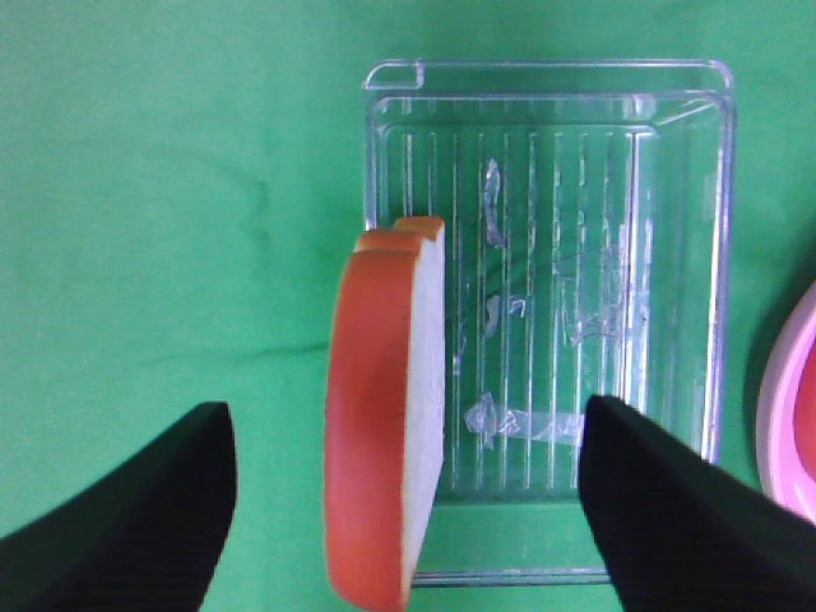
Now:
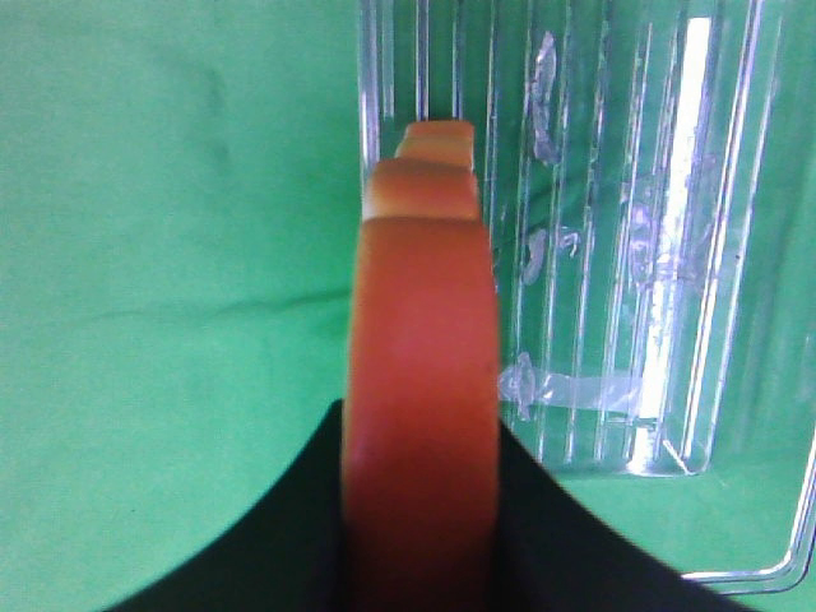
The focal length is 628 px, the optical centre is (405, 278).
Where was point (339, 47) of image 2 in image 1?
[351, 167]
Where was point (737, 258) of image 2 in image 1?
[644, 320]
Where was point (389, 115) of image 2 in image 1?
[384, 213]
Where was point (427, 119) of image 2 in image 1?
[411, 216]
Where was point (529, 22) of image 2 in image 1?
[480, 152]
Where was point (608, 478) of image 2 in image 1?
[560, 504]
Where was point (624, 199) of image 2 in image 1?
[554, 274]
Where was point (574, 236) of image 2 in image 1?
[521, 301]
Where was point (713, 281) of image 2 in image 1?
[628, 338]
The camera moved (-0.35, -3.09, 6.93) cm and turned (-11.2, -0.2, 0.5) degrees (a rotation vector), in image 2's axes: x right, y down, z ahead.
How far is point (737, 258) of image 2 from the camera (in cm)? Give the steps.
Match in image 1: (644, 320)
Lens distortion: small
With the camera's turn undone = (644, 320) rotated by (11.2, 0.2, -0.5) degrees = (648, 195)
Disparity in x = 648 − 737 = -89 px
Pixels from centre = 648 − 405 = 243 px
Depth = (focal length × move right − pixels from centre × move ahead) / disparity = (628 × (-0.35) − 243 × 6.93) / (-89) = (-219.8 − 1683.99) / (-89) = -1903.79 / (-89) = 21.4 cm
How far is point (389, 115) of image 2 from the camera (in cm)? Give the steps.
Match in image 1: (384, 213)
Lens distortion: small
With the camera's turn undone = (384, 213) rotated by (11.2, 0.2, -0.5) degrees = (384, 85)
Disparity in y = 85 − 115 = -30 px
Pixels from centre = 85 − 278 = -193 px
Depth = (focal length × move down − pixels from centre × move ahead) / disparity = (628 × (-3.09) − (-193) × 6.93) / (-30) = (-1940.52 − (-1337.49)) / (-30) = -603.03 / (-30) = 20.1 cm
